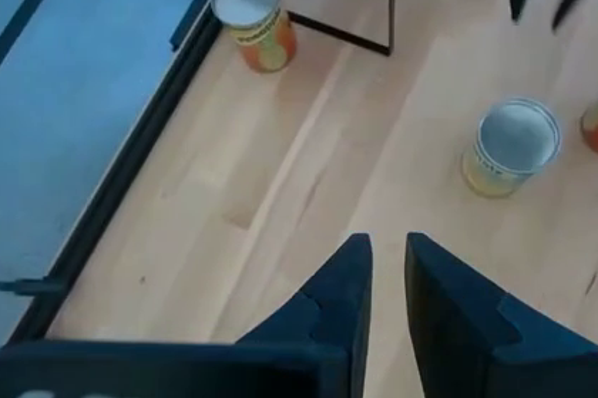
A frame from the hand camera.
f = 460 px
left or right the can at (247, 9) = left
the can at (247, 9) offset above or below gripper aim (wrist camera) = up: 5.2 centimeters
